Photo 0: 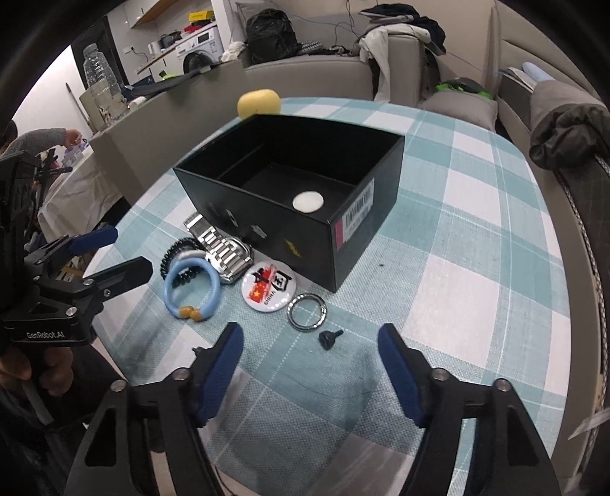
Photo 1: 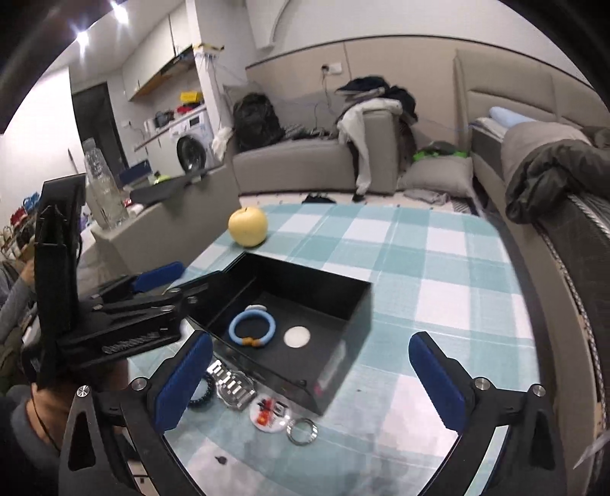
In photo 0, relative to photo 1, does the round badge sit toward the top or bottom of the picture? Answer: top
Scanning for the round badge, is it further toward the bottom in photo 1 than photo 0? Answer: yes
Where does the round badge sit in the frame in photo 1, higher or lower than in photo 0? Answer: lower
